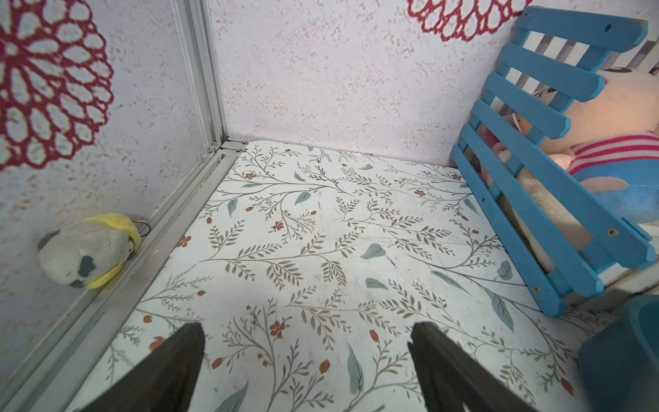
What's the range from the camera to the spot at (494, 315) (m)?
Roughly 0.219 m.

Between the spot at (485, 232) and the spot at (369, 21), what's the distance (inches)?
Roughly 12.6 in.

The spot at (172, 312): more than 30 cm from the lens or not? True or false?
False.

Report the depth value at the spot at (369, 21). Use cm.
Roughly 33.5 cm.

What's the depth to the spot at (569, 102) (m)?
Roughly 0.237 m.

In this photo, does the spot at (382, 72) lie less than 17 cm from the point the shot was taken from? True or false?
False.

